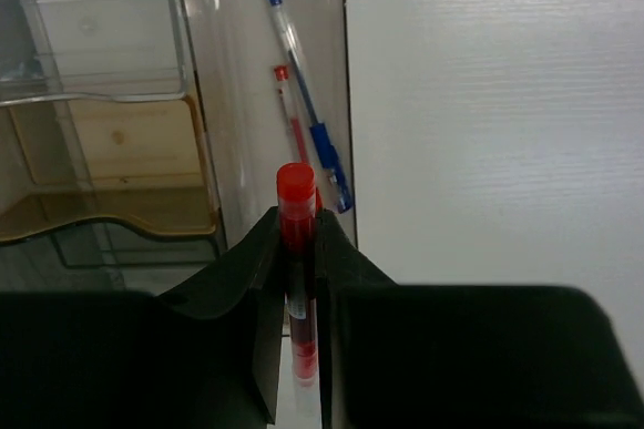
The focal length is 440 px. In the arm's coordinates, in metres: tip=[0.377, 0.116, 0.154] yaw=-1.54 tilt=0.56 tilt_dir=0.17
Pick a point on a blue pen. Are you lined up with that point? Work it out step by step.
Blue pen: at (328, 154)
Spot straight below the gripper: (299, 217)
Gap right in the image ≈ 0.001 m
Gap up in the image ≈ -0.019 m (measured in the arm's xy plane; from this camera angle, the point appears above the landing spot)
Image right, in the arm's axes = (cos(yaw), sin(yaw)) = (cos(-1.54), sin(-1.54)) = (0.031, -1.000)
Image up, in the arm's axes = (-sin(yaw), cos(yaw)) = (1.000, 0.031)
Move = gap right × image right + gap up × image up = 0.001 × (0.031, -1.000) + (-0.019) × (1.000, 0.031) = (-0.019, -0.002) m
Target = tip + move = (0.377, 0.116) + (-0.019, -0.002) = (0.358, 0.114) m
Distance to move = √((-0.019)² + (-0.002)²) = 0.019 m
Lined up (within 0.02 m)? 0.019 < 0.02, so yes
